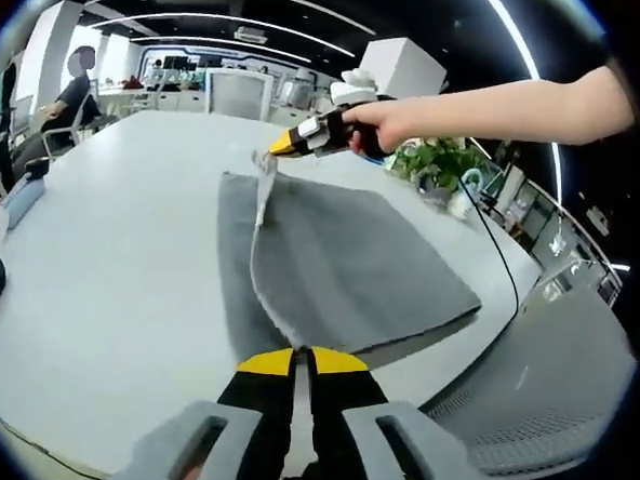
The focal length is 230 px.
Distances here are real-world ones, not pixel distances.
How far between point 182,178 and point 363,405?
0.379m

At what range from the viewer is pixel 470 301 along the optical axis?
0.312m

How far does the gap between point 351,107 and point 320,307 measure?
268 mm

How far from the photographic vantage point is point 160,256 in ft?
0.598

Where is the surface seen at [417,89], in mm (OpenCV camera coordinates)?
(1608, -2439, 2868)

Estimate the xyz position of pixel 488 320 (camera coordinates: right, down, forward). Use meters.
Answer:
(0.285, 0.133, 0.291)

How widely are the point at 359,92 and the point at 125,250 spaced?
35.1 cm

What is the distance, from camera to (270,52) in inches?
185.70

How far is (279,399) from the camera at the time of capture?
0.065 m

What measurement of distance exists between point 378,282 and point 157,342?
0.782 ft

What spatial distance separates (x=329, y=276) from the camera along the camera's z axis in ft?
0.805

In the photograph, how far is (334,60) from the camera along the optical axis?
15.448 ft

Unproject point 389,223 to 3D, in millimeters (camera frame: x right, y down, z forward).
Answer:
(136, -33, 432)

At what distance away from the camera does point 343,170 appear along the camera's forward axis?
660 millimetres

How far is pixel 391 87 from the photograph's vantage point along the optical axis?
2776 millimetres

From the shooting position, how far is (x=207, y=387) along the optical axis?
0.373 ft

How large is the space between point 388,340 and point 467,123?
23.3 centimetres

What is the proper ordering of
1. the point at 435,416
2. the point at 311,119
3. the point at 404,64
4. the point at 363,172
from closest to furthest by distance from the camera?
the point at 435,416 → the point at 311,119 → the point at 363,172 → the point at 404,64

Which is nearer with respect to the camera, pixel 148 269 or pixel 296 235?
pixel 148 269

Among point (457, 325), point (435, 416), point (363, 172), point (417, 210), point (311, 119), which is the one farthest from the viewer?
point (363, 172)

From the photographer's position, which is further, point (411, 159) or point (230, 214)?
point (411, 159)

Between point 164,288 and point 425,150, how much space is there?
3.014 feet

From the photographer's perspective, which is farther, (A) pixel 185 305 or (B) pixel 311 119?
(B) pixel 311 119
